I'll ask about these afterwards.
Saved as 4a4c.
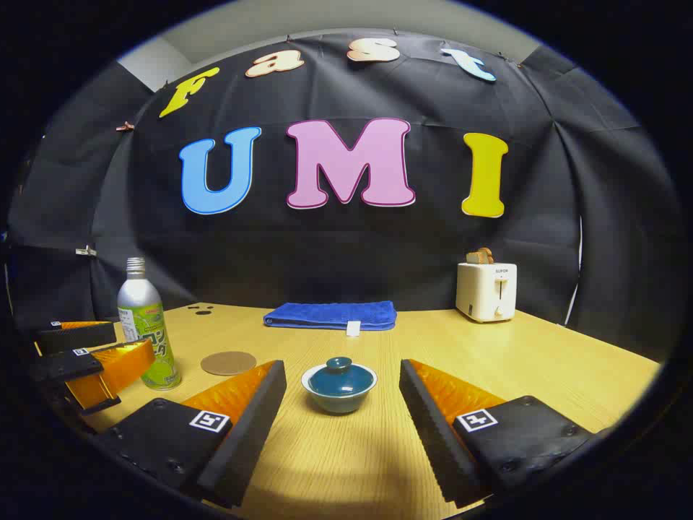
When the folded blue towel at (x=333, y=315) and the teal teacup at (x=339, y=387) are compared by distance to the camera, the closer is the teal teacup.
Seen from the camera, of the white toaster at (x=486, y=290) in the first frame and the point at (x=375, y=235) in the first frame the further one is the point at (x=375, y=235) in the first frame.
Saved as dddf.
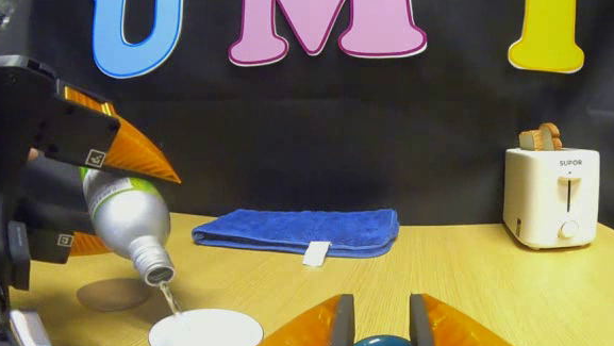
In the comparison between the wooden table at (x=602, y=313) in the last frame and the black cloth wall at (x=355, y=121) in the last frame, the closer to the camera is the wooden table.
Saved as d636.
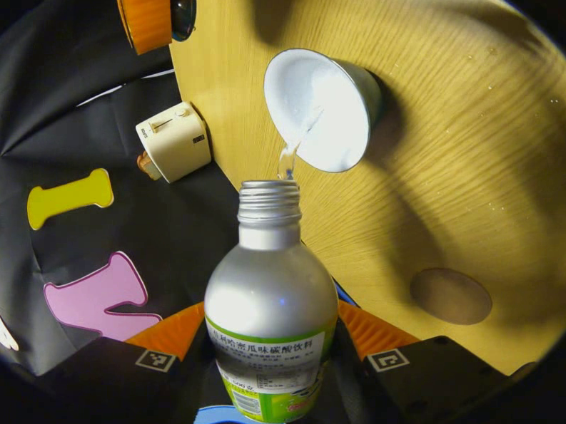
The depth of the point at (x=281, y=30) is 13 cm.
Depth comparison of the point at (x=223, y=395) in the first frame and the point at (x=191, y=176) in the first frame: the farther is the point at (x=191, y=176) in the first frame.
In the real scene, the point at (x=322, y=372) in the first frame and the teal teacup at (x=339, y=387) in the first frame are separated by 3 cm, point to point.
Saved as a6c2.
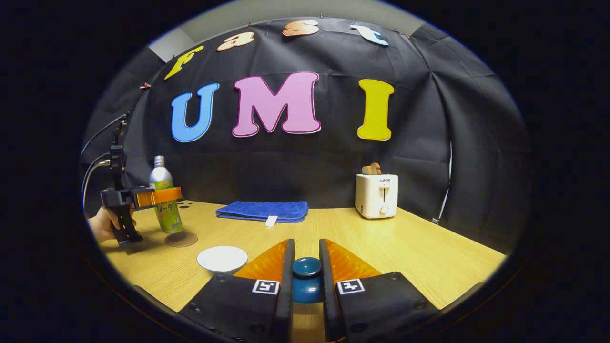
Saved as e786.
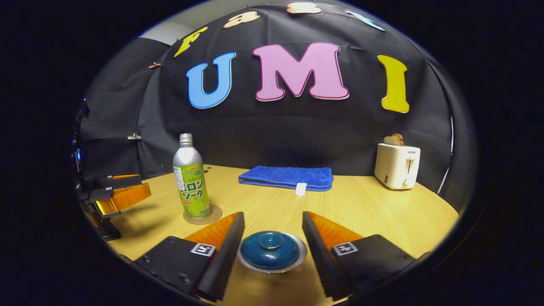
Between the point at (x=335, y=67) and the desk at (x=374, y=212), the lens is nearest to the desk at (x=374, y=212).
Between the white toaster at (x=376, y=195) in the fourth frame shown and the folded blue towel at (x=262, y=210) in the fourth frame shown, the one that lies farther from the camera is the folded blue towel.
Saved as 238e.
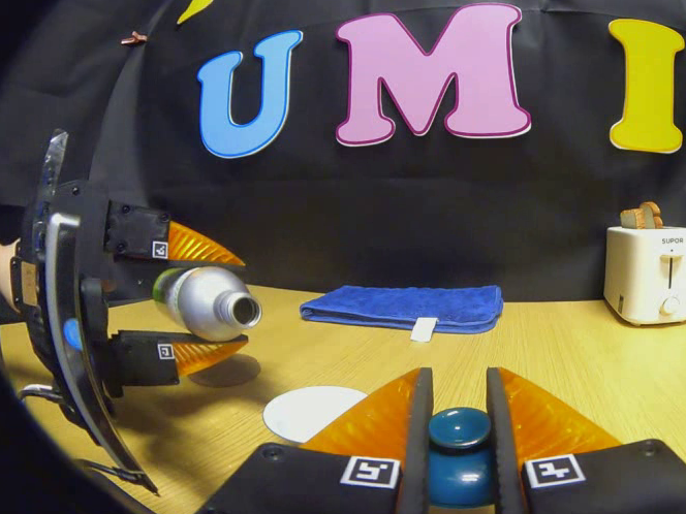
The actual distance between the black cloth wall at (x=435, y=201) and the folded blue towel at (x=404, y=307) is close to 23 cm.
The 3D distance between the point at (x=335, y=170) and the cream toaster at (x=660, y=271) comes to 62 cm.
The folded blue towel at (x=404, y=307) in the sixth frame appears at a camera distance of 57 cm.
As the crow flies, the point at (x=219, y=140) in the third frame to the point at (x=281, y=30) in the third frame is 40 cm.
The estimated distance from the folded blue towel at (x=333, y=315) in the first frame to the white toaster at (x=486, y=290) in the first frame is 41 cm.
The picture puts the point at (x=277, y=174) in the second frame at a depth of 69 cm.
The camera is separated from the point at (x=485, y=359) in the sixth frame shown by 36 cm.
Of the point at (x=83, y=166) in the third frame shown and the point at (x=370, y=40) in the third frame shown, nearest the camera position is the point at (x=370, y=40) in the third frame shown.
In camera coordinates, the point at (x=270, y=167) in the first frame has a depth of 64 cm.
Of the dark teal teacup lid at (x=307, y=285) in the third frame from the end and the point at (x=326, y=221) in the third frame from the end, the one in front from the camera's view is the dark teal teacup lid at (x=307, y=285) in the third frame from the end.
